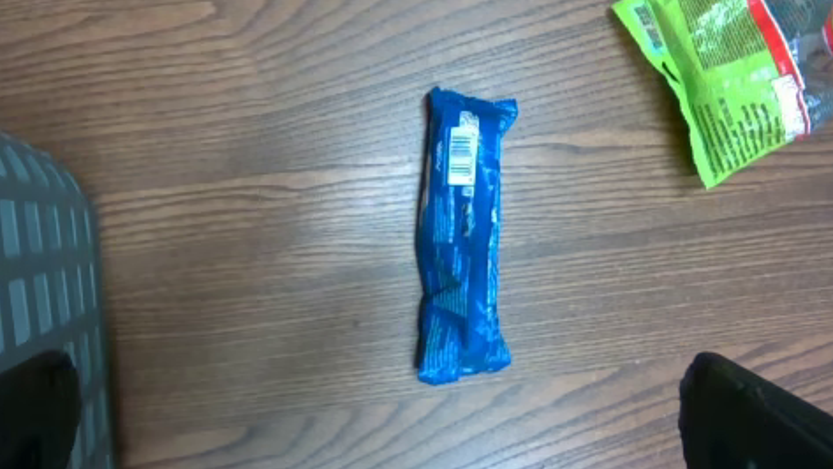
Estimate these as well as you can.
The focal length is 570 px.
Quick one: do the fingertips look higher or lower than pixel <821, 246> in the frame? In the frame, the fingertips appear lower than pixel <821, 246>.
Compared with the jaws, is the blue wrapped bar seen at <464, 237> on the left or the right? Right, I think.
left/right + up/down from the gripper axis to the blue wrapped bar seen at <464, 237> The gripper should go 2.3 inches right and 4.7 inches down.
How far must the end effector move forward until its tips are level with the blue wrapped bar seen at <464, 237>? Something like 9.6 inches.
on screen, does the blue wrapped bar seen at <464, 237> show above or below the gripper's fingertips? In the frame, the blue wrapped bar seen at <464, 237> is above the gripper's fingertips.
